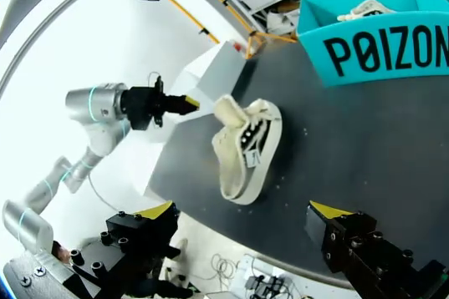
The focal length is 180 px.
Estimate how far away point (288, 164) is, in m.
0.36
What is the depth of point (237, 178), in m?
0.35
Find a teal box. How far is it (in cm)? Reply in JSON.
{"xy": [339, 50], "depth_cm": 27.8}
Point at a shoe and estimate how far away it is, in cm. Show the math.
Location: (246, 144)
Edge pixels: (241, 204), (248, 106)
Span in pixels = √((248 − 241)² + (204 − 106)²) = 98 px
Physical span ≈ 21.1 cm
Distance = focal length × physical span / span in pixels = 180 × 21.1 / 98 = 38.8 cm
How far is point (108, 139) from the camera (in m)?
0.35
